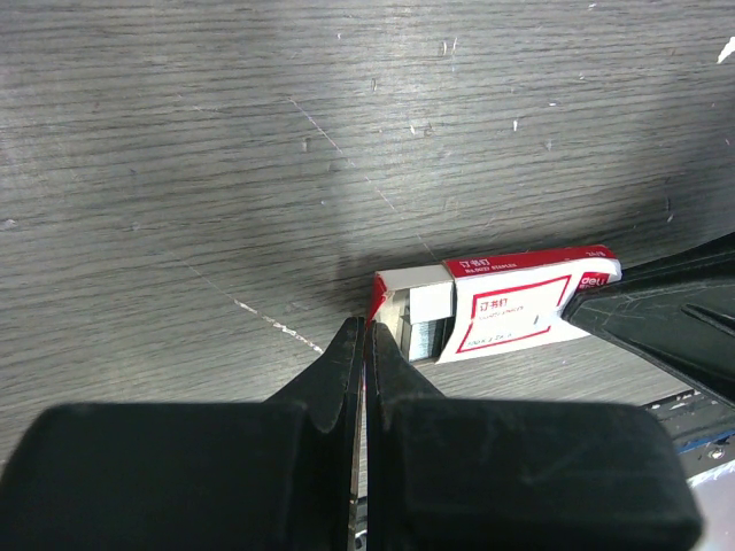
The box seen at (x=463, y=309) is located 3.4 cm from the end effector's fingertips.
